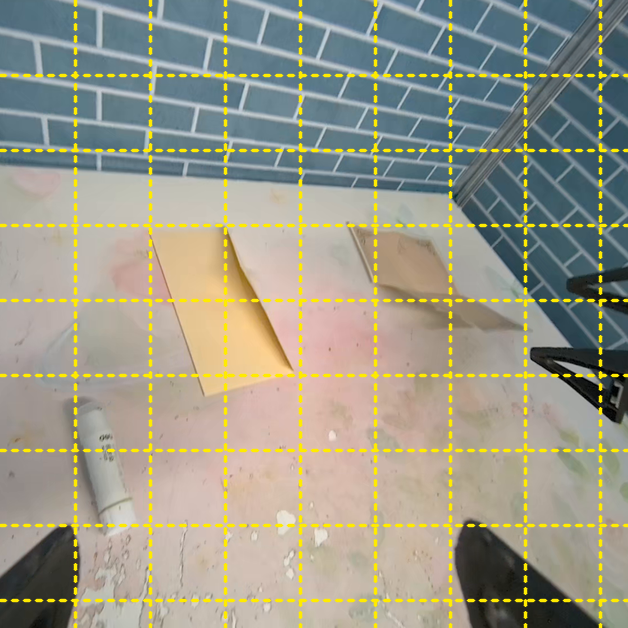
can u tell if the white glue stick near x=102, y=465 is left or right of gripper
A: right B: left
B

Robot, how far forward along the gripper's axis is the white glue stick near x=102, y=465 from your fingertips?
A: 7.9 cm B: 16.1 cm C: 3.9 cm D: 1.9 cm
B

